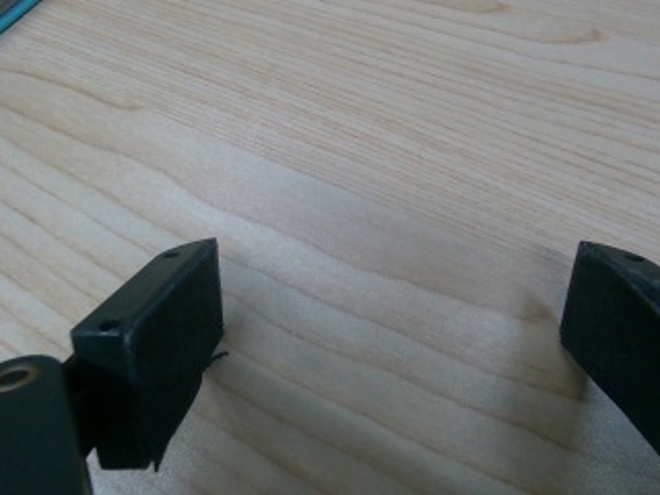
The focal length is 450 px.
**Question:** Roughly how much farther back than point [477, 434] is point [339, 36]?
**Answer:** 5.8 centimeters

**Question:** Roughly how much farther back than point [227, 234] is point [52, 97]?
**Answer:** 2.5 centimeters

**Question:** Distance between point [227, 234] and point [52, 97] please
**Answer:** 7.8 centimeters

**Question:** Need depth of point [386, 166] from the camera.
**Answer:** 12.5 centimeters

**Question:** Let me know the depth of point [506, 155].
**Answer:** 12.5 centimeters

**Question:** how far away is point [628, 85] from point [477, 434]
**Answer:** 11.8 centimeters

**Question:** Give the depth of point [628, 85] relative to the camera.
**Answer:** 13.6 centimeters

